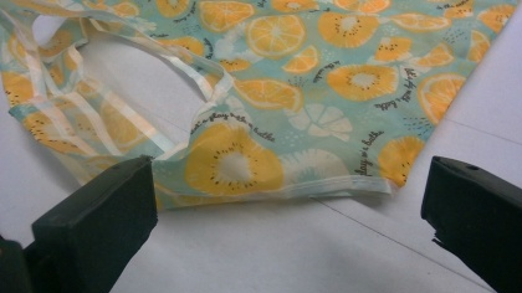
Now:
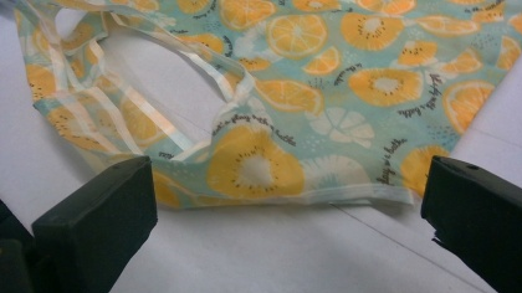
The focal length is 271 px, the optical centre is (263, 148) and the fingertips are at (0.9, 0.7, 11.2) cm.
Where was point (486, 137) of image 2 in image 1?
[460, 126]
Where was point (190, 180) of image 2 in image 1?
[169, 179]
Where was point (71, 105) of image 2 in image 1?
[48, 110]
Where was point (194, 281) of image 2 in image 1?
[178, 280]
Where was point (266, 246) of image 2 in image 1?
[249, 242]
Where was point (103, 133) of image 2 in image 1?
[82, 137]
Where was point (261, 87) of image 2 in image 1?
[240, 86]
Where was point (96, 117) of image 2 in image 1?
[74, 121]
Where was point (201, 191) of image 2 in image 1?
[182, 190]
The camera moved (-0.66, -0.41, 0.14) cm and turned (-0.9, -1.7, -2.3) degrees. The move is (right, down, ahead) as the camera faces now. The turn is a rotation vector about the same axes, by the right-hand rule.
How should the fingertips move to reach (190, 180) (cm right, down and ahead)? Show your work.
Same point in image 1: (169, 179)
Lens distortion: small
Without the rotation = (169, 179) rotated by (0.9, 1.7, 2.3) degrees = (177, 171)
Disparity in x = 177 − 190 = -13 px
Pixels from centre = 177 − 263 = -86 px
Depth = (focal length × move right − pixels from centre × move ahead) ÷ disparity = (271 × (-0.66) − (-86) × 0.14) ÷ (-13) = (-178.86 − (-12.04)) ÷ (-13) = -166.82 ÷ (-13) = 12.8 cm
Right of the camera = (x − centre x) × depth ÷ focal length = (190 − 263) × 12.8 ÷ 271 = -3.4 cm
Down from the camera = (y − centre y) × depth ÷ focal length = (180 − 148) × 12.8 ÷ 271 = 1.5 cm
From the fingertips = (right, down, depth) − fingertips = (-3.4, 1.5, 12.8) − (0.9, 0.7, 11.2) = (-4.3, 0.8, 1.6) cm
Between the fingers? maybe
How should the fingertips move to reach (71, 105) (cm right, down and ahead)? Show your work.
Same point in image 1: (48, 110)
Lens distortion: small
Without the rotation = (48, 110) rotated by (0.9, 1.7, 2.3) degrees = (62, 98)
Disparity in x = 62 − 71 = -9 px, too small to triangulate
Depth ≈ 15.6 cm
Right of the camera = (x − centre x) × depth ÷ focal length = (71 − 263) × 15.6 ÷ 271 = -11.1 cm
Down from the camera = (y − centre y) × depth ÷ focal length = (105 − 148) × 15.6 ÷ 271 = -2.5 cm
From the fingertips = (right, down, depth) − fingertips = (-11.1, -2.5, 15.6) − (0.9, 0.7, 11.2) = (-12.0, -3.2, 4.4) cm
Between the fingers? no
